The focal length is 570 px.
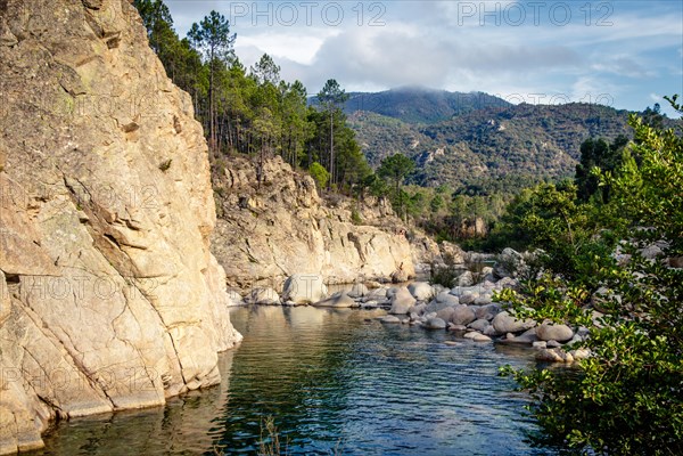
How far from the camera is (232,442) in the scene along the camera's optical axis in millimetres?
18422

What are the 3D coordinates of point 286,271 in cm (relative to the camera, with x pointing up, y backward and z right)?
(-580, -7544, -731)

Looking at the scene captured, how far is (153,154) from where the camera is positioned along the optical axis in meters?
26.5

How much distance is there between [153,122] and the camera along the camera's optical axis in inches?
1086

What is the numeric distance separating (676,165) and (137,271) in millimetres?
18287

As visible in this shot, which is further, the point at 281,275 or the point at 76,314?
the point at 281,275

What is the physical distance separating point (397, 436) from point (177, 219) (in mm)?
13695

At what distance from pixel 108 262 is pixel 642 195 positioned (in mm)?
17857

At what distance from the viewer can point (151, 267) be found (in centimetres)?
2222

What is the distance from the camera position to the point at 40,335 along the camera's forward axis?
1847 cm

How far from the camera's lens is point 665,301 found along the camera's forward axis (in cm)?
1060

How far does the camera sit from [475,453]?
58.5ft

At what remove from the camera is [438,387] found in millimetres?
26141

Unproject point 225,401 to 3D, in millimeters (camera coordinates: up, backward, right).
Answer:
(-7051, -23156, -4693)

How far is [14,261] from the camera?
17906mm

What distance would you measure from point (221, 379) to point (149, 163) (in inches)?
413

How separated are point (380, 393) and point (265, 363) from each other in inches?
338

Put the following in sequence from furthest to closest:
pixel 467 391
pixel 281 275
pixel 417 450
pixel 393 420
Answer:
pixel 281 275 > pixel 467 391 > pixel 393 420 > pixel 417 450

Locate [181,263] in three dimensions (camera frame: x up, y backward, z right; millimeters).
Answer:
(-1524, -24234, -6799)

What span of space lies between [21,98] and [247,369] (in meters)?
16.3

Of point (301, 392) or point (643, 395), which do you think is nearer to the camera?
point (643, 395)

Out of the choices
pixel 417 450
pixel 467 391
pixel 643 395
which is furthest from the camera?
pixel 467 391

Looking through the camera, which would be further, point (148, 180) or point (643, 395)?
point (148, 180)
